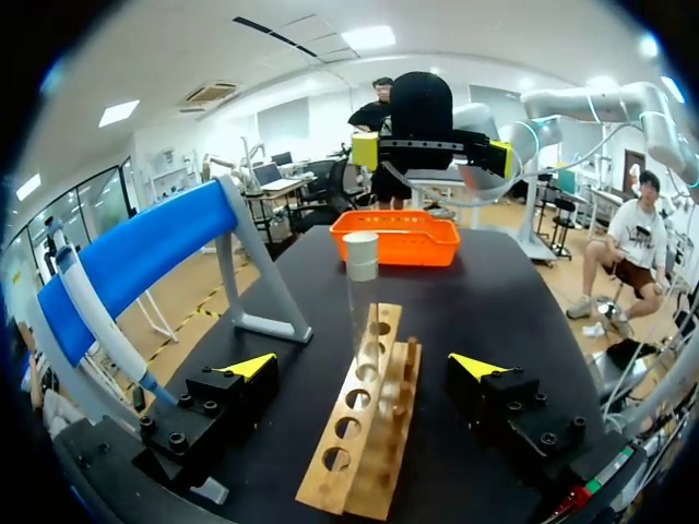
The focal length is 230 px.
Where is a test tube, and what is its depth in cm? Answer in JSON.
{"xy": [360, 245], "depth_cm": 13.0}
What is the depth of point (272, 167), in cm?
213.9
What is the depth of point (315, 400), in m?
0.266
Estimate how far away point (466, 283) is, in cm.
45.0
